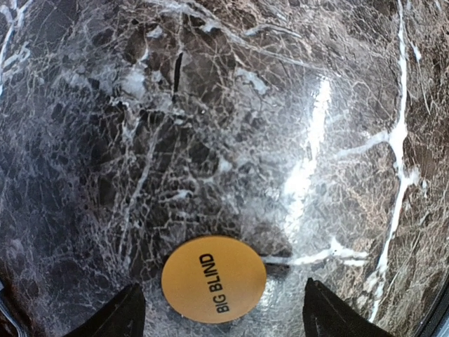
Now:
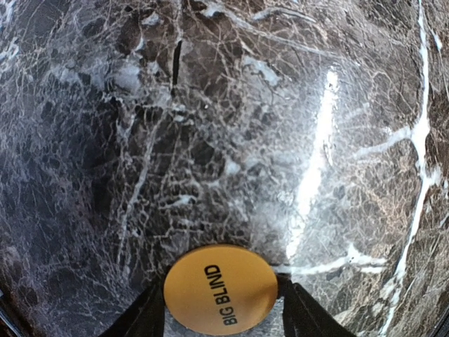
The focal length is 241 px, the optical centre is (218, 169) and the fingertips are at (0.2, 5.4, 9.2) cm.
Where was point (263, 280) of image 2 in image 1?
[253, 269]
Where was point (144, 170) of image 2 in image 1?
[147, 167]
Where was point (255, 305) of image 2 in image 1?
[245, 293]
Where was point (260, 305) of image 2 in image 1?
[250, 293]
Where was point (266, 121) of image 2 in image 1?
[256, 125]
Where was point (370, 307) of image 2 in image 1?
[355, 300]
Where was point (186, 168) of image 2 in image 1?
[184, 166]
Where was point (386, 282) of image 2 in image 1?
[369, 275]
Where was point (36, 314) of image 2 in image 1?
[36, 307]
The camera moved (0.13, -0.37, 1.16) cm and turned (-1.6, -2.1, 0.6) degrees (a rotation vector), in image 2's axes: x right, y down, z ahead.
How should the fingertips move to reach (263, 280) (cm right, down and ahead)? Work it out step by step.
Same point in image 1: (253, 269)
Lens distortion: too large to triangulate
Estimated depth ≈ 9.1 cm
Right of the camera ≈ 1.9 cm
Down from the camera ≈ 4.6 cm
Offset = (right, down, depth) - fingertips = (1.9, 4.6, 9.1) - (0.2, 5.4, 9.2) = (1.7, -0.8, -0.1) cm
Is that point where the fingertips would close? yes
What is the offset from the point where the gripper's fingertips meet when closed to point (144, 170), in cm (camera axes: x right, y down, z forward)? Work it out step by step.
Same point in image 1: (147, 167)
Lens distortion: small
Without the rotation = (147, 167) rotated by (1.6, 2.1, -0.6) degrees = (156, 161)
Parallax in x = 156 - 144 = 12 px
Pixels from centre = 156 - 218 = -62 px
Depth = (focal length · move right - pixels from centre · move ahead) / parallax = (241 · 0.13 - (-62) · 1.16) / 12 = (31.33 - (-71.92)) / 12 = 103.25 / 12 = 8.6 cm
Right of the camera = (x - centre x) · depth / focal length = (144 - 218) · 8.6 / 241 = -2.6 cm
Down from the camera = (y - centre y) · depth / focal length = (170 - 169) · 8.6 / 241 = 0.0 cm
Offset = (right, down, depth) - fingertips = (-2.6, 0.0, 8.6) - (0.2, 5.4, 9.2) = (-2.8, -5.4, -0.6) cm
Is that point where the fingertips would close? no
